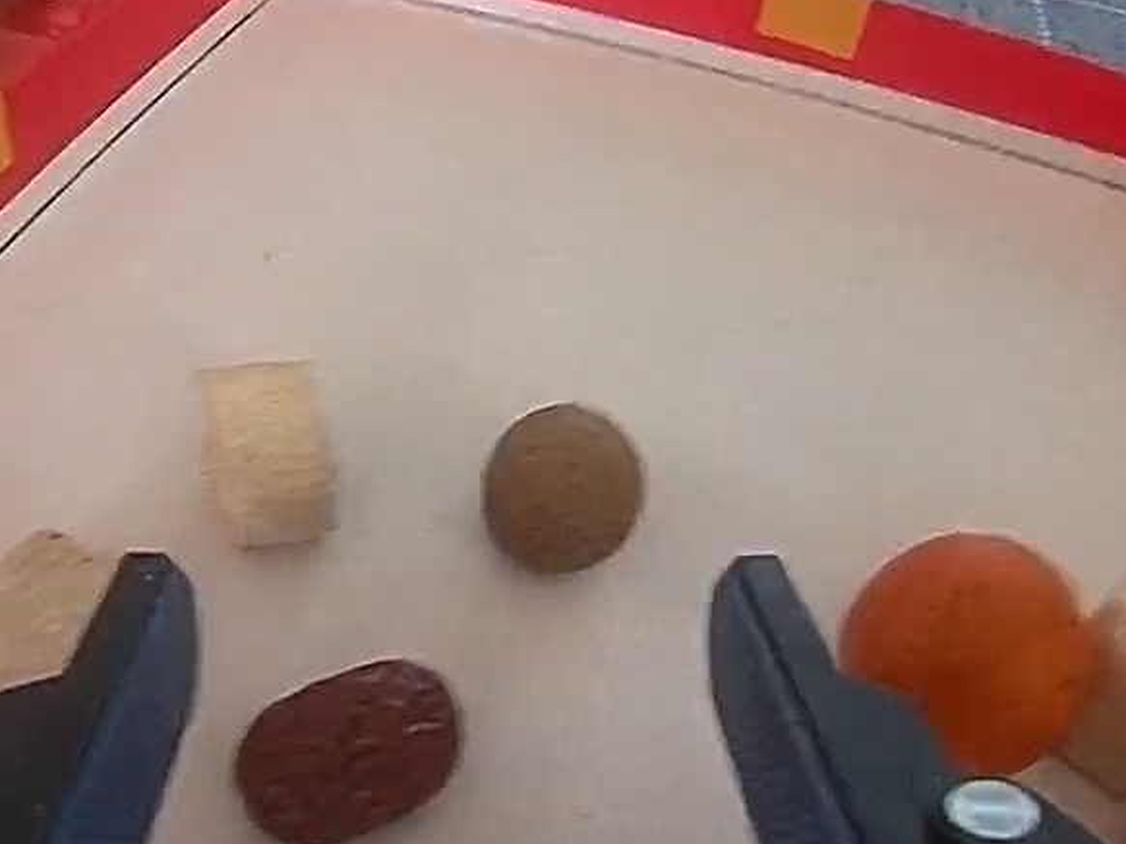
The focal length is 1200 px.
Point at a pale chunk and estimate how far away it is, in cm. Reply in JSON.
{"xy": [273, 457], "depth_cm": 15.7}
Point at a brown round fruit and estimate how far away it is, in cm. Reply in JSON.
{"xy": [563, 486], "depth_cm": 15.7}
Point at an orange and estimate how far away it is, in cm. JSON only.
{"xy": [974, 641], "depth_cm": 12.7}
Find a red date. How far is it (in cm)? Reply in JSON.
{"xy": [351, 753], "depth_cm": 12.6}
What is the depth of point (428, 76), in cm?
26.3
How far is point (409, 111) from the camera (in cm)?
25.2
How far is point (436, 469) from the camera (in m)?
0.179
